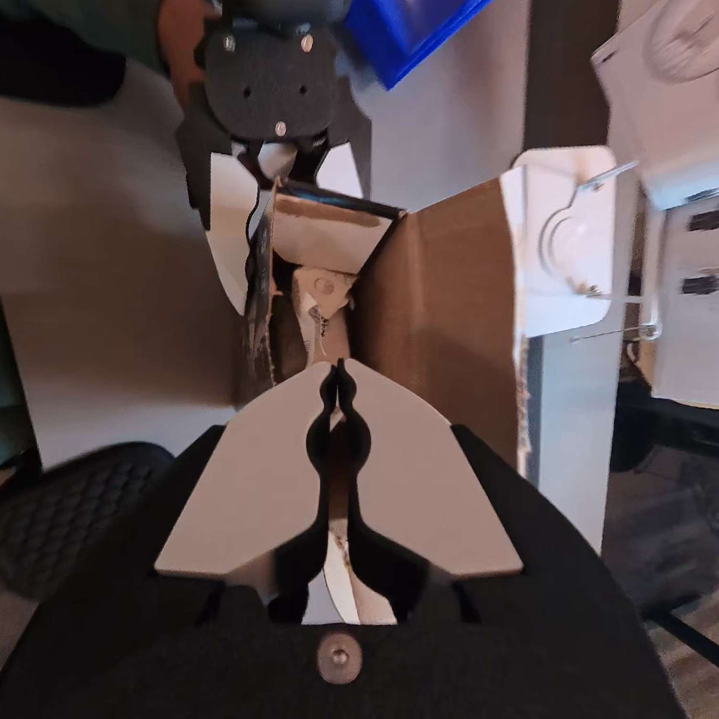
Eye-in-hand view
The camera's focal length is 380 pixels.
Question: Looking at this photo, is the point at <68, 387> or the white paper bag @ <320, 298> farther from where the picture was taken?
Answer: The point at <68, 387> is more distant.

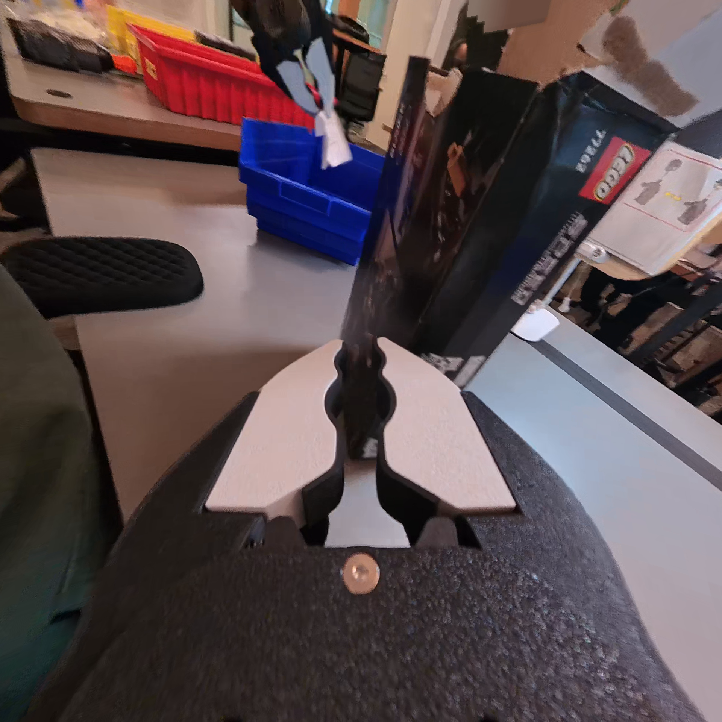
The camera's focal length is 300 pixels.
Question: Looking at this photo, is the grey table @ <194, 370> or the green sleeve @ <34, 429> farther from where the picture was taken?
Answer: The grey table is more distant.

